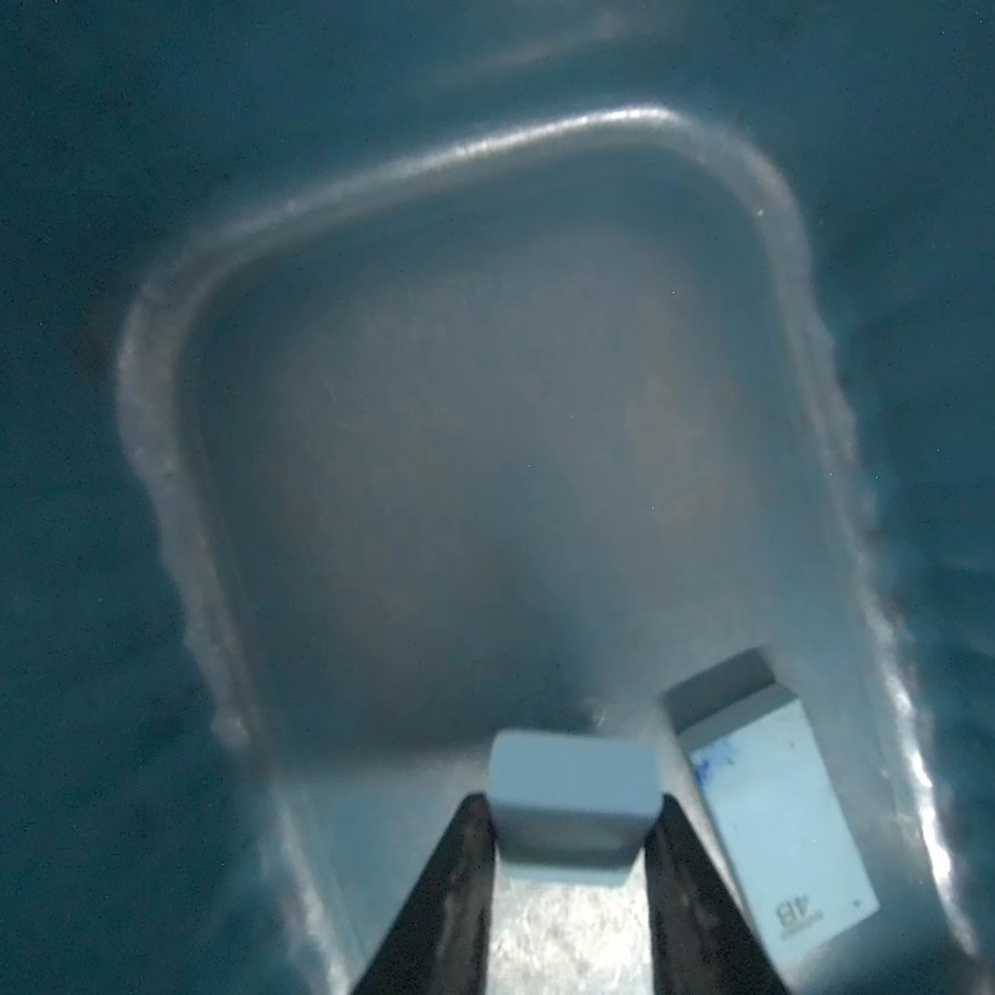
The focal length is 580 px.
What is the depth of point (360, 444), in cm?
11.2
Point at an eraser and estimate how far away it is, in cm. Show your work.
Position in the image: (570, 786)
Edge pixels: (488, 801), (659, 817)
Apparent size = sqrt((659 - 488)^2 + (817 - 801)^2) = 172 px
True size: about 2.5 cm
Depth = focal length * true size / apparent size = 580 * 2.5 / 172 = 8.4 cm
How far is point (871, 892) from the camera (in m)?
0.115
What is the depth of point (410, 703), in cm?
11.4
